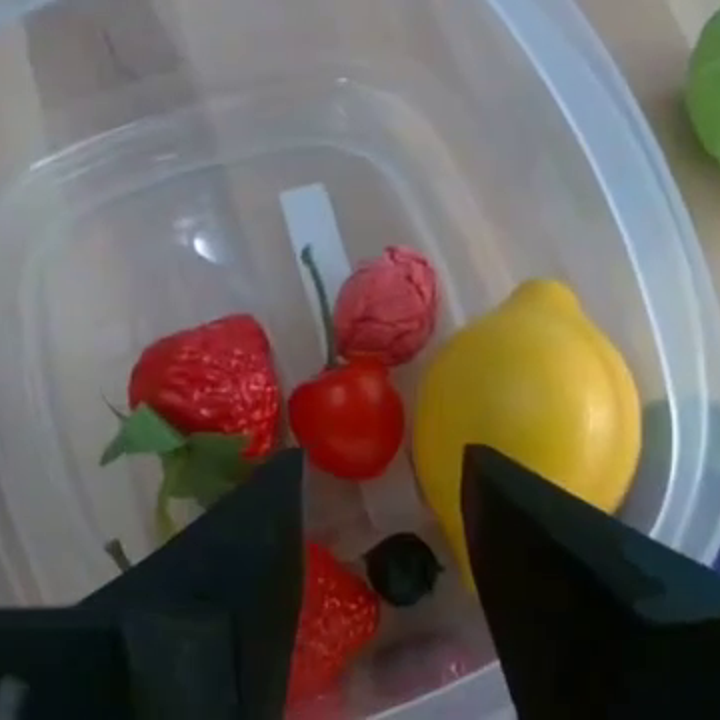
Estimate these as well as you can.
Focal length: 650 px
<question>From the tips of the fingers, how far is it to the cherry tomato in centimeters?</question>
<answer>2 centimeters</answer>
